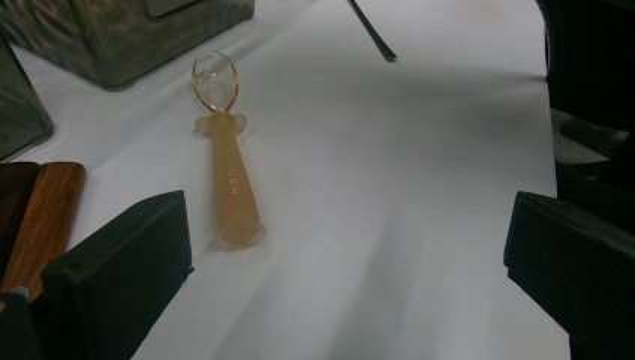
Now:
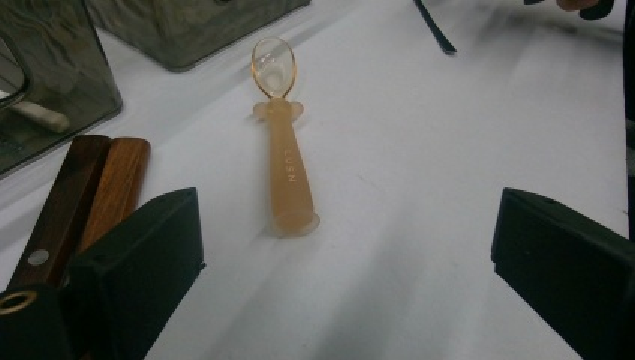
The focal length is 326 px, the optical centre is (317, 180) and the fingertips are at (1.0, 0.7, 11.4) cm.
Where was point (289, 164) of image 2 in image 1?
[232, 176]
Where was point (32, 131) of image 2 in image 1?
out of view
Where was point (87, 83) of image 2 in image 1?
[11, 108]
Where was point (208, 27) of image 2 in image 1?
[145, 44]
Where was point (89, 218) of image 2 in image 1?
[13, 250]
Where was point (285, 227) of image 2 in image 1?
[232, 240]
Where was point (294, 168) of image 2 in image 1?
[237, 180]
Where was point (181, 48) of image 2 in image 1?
[118, 67]
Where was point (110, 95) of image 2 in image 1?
[38, 119]
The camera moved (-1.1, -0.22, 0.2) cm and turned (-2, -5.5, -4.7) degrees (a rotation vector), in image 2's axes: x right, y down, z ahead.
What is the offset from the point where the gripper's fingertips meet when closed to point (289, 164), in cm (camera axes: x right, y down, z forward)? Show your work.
Match in image 1: (232, 176)
Lens distortion: small
Corrected for the turn = (232, 176) rotated by (2, 5.5, 4.7) degrees = (266, 159)
Shift in x = 266 - 289 = -23 px
Pixels from centre = 266 - 317 = -51 px
Depth = (focal length × move right - pixels from centre × move ahead) / shift = (326 × (-1.1) - (-51) × 0.2) / (-23) = (-358.6 - (-10.2)) / (-23) = -348.4 / (-23) = 15.1 cm
Right of the camera = (x - centre x) × depth / focal length = (289 - 317) × 15.1 / 326 = -1.3 cm
Down from the camera = (y - centre y) × depth / focal length = (164 - 180) × 15.1 / 326 = -0.7 cm
Offset = (right, down, depth) - fingertips = (-1.3, -0.7, 15.1) - (1.0, 0.7, 11.4) = (-2.3, -1.4, 3.7) cm
If I closed now, would that point be between the fingertips? no
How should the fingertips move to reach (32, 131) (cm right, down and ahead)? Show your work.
Match in image 1: out of view, so can't triangulate
Depth ≈ 14.0 cm
Right of the camera ≈ -12.4 cm
Down from the camera ≈ -2.1 cm
Offset = (right, down, depth) - fingertips = (-12.4, -2.1, 14.0) - (1.0, 0.7, 11.4) = (-13.4, -2.8, 2.6) cm
If I closed now, would that point be between the fingertips? no
